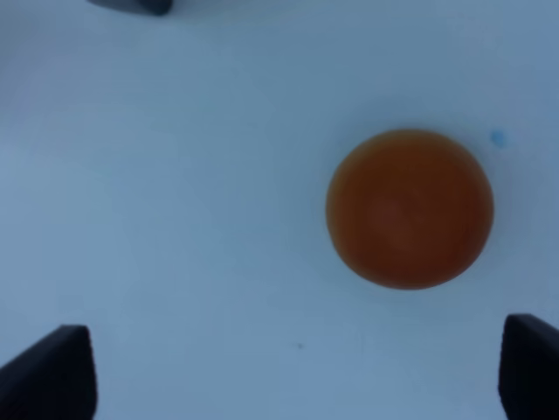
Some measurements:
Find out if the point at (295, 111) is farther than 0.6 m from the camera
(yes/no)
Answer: No.
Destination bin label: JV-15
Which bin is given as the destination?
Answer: JV-15
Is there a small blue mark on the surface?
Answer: Yes, there is
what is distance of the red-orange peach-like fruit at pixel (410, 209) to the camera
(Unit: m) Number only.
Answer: 0.213
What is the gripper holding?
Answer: Nothing
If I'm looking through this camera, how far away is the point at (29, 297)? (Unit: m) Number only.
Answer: 0.270
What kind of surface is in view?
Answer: A plain, pale bluish-white surface
